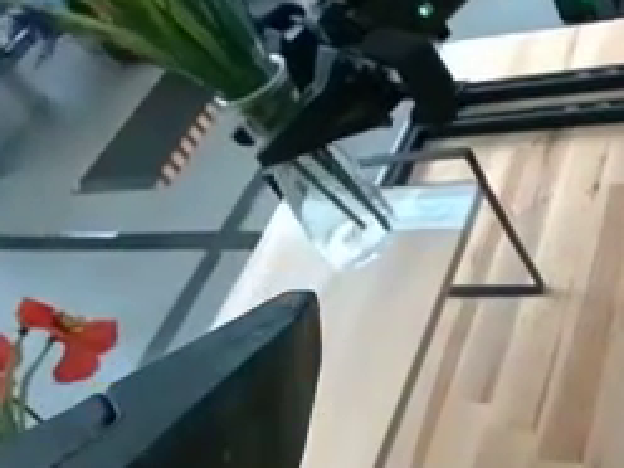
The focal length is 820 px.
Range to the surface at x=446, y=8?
0.510 meters
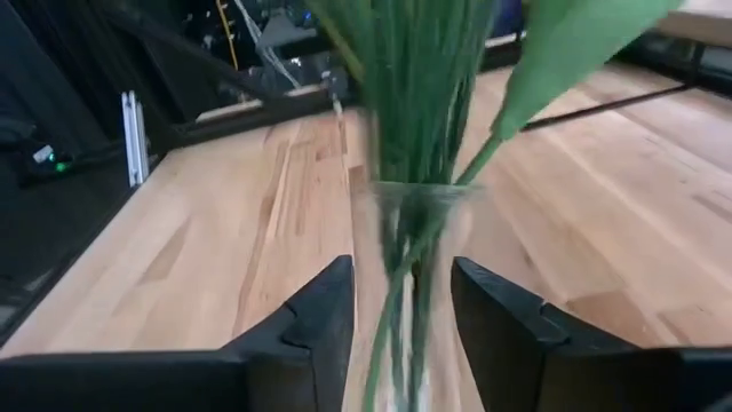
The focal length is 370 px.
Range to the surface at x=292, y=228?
0.372 meters
